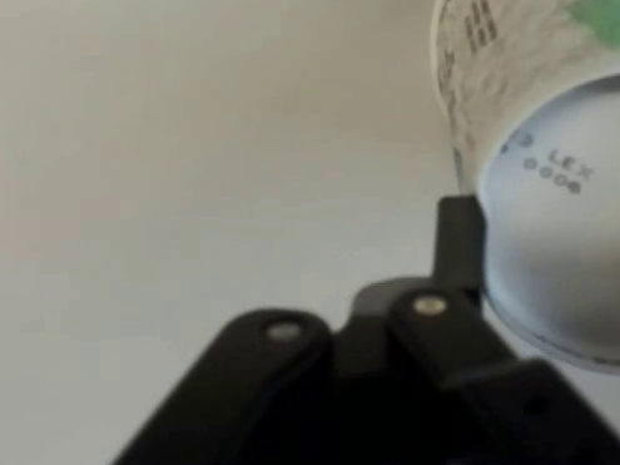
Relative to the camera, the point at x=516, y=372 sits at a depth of 10cm.
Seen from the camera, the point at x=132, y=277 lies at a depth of 33cm.
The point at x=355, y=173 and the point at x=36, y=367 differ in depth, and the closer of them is the point at x=355, y=173.
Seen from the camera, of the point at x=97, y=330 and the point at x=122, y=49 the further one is the point at x=97, y=330.
